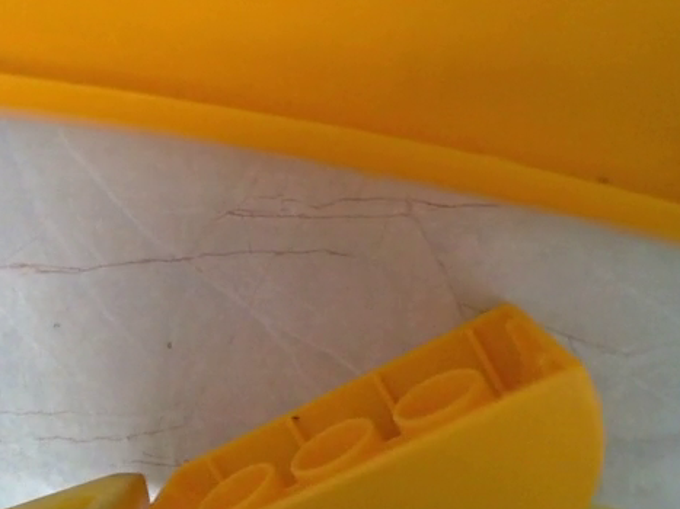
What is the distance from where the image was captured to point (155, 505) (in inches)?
3.10

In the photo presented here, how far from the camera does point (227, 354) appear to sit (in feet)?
0.314

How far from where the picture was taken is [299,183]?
9.2 centimetres

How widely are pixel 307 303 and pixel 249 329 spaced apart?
0.011 metres

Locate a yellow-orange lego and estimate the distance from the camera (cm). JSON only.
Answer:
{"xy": [417, 503], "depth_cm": 6.0}

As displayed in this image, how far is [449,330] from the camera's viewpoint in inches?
3.64

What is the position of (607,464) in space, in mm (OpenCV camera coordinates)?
(43, 34, 93)

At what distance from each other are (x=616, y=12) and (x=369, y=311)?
0.058 meters

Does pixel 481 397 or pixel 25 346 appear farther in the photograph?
pixel 25 346

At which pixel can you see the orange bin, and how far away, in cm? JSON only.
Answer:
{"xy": [300, 23], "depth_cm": 4.9}

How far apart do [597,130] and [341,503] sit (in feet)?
0.146

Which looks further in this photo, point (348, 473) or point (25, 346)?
point (25, 346)

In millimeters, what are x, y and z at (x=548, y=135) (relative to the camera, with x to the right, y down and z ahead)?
(18, -10, 53)

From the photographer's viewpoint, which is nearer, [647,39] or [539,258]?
[647,39]

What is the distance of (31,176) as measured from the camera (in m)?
0.095

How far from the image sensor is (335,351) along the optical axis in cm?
9.4

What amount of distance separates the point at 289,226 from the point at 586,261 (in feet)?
0.151

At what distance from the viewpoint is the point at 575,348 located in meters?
0.091

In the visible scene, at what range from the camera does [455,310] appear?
0.092 meters
